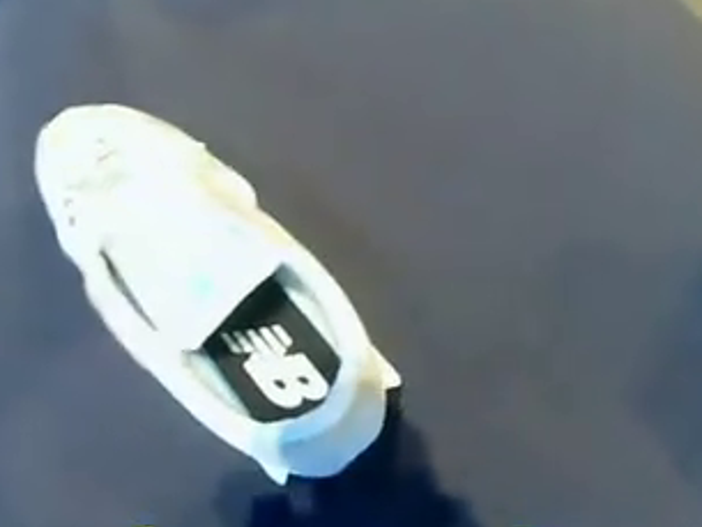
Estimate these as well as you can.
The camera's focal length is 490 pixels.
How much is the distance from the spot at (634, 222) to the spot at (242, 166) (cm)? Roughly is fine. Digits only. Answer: 29
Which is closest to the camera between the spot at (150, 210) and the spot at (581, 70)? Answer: spot at (150, 210)
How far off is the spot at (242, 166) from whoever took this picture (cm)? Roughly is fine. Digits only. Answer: 32
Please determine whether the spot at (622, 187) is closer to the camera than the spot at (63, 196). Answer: nope
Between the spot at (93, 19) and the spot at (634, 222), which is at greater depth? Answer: spot at (93, 19)
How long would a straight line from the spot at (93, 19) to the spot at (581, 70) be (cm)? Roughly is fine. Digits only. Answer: 44
